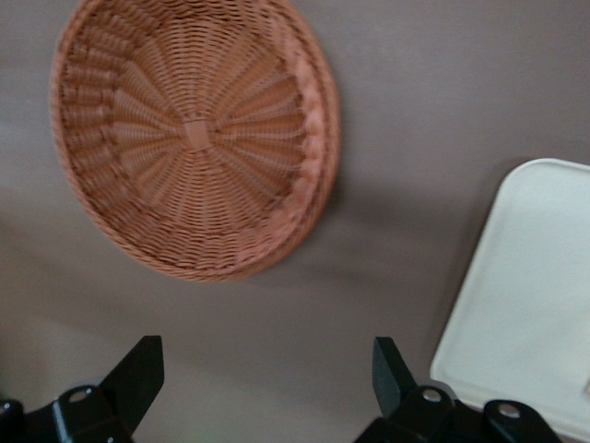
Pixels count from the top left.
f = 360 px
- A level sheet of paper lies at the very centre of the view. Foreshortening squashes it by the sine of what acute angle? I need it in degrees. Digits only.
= 69
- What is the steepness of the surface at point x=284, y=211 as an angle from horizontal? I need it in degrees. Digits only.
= 57
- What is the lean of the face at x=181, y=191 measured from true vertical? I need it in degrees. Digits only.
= 86
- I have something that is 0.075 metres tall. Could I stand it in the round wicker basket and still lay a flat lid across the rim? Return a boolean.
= false
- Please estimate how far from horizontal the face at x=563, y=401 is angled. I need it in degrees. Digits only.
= 0
